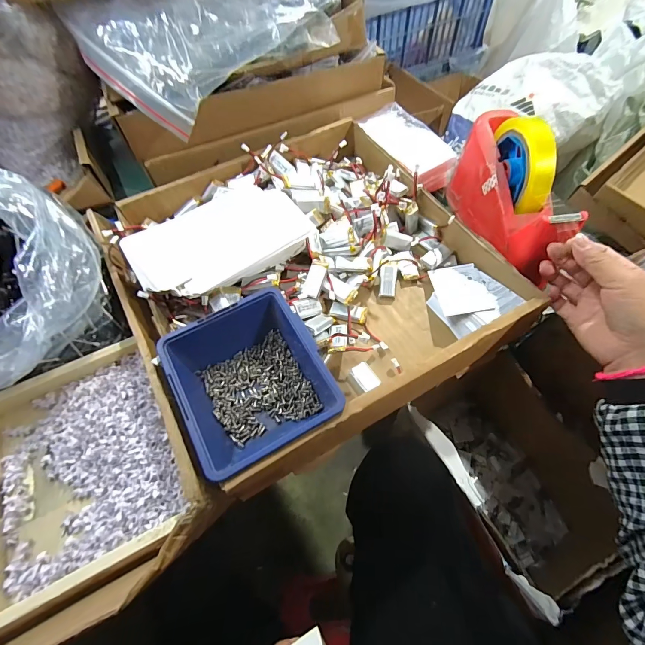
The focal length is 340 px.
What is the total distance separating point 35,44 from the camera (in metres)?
0.440

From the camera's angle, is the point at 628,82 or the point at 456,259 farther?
the point at 628,82

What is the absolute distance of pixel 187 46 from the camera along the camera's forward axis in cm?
40.2

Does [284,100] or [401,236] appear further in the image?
[284,100]

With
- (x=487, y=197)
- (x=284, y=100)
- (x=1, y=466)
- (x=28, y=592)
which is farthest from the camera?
(x=284, y=100)

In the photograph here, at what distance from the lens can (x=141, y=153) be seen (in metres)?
0.468

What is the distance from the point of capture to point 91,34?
1.282 feet

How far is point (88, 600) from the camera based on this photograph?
9.95 inches

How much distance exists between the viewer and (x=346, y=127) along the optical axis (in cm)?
50.2

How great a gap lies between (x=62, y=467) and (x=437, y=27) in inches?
65.20

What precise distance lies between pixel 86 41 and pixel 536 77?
1.089 m

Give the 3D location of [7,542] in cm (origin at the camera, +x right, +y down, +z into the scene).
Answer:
(-25.4, 17.8, 28.0)

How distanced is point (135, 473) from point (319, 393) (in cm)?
17.5

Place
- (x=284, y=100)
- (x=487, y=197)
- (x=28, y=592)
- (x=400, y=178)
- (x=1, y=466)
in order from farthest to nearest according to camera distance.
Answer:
(x=284, y=100)
(x=400, y=178)
(x=487, y=197)
(x=1, y=466)
(x=28, y=592)

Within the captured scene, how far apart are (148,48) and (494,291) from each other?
0.451m

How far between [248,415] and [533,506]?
90.6cm

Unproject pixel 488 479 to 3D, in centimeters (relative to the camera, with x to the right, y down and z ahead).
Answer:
(42.6, 40.5, 84.5)

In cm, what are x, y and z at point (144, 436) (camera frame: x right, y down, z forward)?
(-16.2, 10.5, 31.5)

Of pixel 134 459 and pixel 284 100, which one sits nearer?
pixel 134 459

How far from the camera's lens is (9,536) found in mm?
284

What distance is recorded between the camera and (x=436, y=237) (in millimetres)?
428

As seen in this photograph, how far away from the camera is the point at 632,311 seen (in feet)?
0.859

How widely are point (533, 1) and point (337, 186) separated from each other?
4.979 ft
